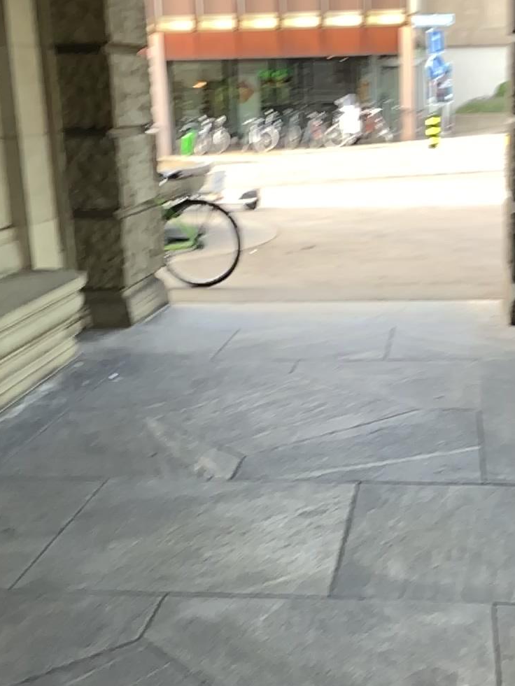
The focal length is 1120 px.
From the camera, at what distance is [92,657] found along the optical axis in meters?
3.01

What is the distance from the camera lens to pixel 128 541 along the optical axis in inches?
148

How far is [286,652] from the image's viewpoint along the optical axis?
298cm

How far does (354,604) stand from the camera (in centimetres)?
324

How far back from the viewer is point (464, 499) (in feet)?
13.1

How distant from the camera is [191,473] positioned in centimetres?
438
